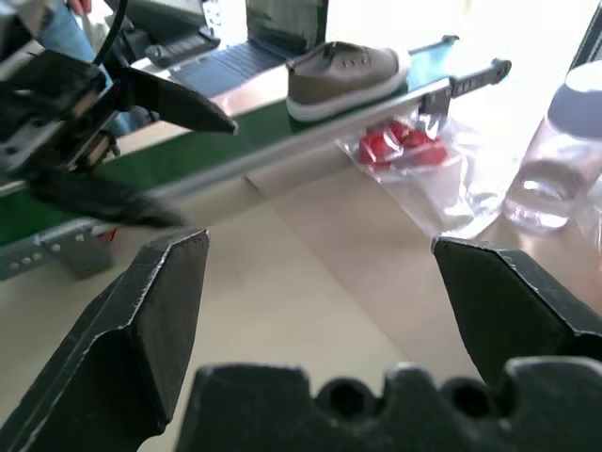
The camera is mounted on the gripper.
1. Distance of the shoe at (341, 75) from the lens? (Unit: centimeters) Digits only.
38.1
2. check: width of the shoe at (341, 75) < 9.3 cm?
Yes.
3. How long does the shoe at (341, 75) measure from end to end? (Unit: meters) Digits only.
0.135
